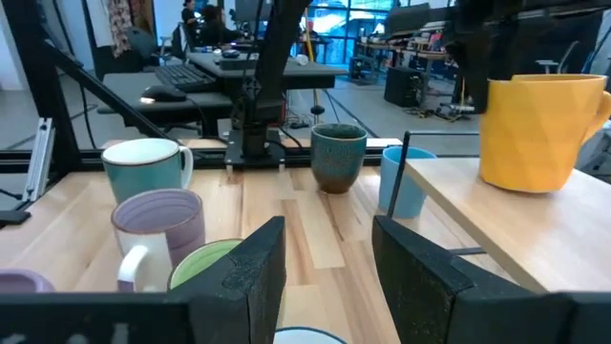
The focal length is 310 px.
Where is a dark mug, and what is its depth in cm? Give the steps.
Position in the image: (331, 149)
Edge pixels: (339, 123), (339, 193)
Apparent span = 193 - 123 = 70 px
Actual span ≈ 12.9 cm
Distance from the camera = focal length × actual span / apparent span = 310 × 12.9 / 70 = 57.1 cm
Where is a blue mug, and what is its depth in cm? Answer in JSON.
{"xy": [143, 161], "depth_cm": 37.8}
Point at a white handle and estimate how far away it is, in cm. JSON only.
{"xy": [187, 171], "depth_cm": 48.0}
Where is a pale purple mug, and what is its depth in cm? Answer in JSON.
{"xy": [158, 219], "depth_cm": 34.9}
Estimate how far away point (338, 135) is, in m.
0.576
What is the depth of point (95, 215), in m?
0.475
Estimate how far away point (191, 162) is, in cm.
48.8
